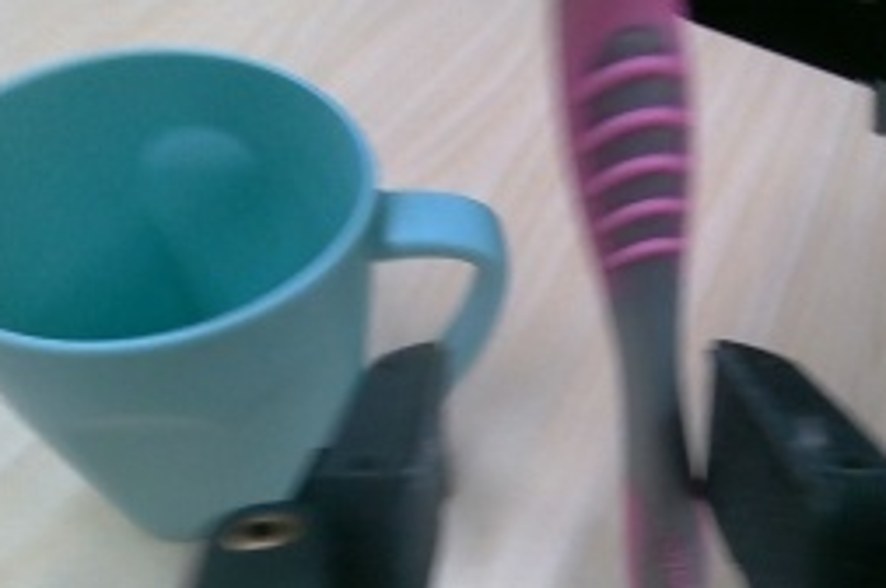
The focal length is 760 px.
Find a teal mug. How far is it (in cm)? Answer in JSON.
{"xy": [145, 222], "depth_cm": 19.8}
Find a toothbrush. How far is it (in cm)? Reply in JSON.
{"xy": [625, 82], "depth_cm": 8.9}
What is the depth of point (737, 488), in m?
0.090
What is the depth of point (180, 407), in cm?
14.1
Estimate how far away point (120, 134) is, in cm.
18.0
